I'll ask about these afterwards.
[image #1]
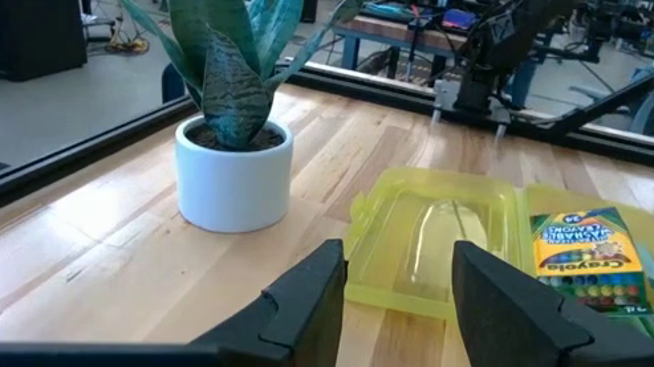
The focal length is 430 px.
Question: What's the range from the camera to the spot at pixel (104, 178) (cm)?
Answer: 42.7

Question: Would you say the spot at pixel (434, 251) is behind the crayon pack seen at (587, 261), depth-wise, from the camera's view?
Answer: Yep.

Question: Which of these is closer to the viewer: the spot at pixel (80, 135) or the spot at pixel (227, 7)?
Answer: spot at pixel (227, 7)

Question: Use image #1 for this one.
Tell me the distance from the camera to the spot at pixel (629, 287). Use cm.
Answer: 27.5

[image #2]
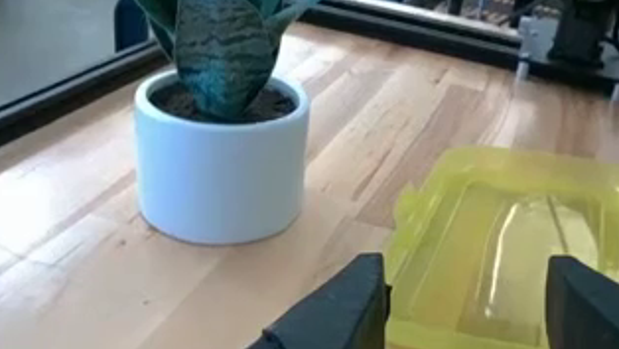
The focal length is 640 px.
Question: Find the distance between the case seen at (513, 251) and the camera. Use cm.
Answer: 38.7

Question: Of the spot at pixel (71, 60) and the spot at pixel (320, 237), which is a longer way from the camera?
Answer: spot at pixel (71, 60)

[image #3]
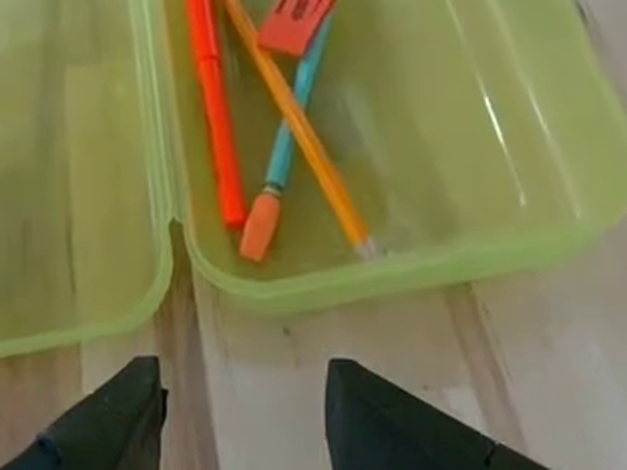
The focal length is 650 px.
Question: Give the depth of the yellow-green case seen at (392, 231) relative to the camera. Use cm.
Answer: 25.0

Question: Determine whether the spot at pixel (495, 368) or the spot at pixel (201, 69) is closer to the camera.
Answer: spot at pixel (495, 368)

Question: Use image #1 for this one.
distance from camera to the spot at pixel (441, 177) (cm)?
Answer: 49.0

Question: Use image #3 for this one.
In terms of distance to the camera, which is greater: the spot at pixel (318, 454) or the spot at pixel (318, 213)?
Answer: spot at pixel (318, 213)

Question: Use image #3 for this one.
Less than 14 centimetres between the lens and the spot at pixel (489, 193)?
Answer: Nope.

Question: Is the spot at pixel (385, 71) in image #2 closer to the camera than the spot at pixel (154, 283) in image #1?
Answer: Nope.

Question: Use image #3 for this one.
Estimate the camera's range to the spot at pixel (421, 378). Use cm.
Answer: 22.6

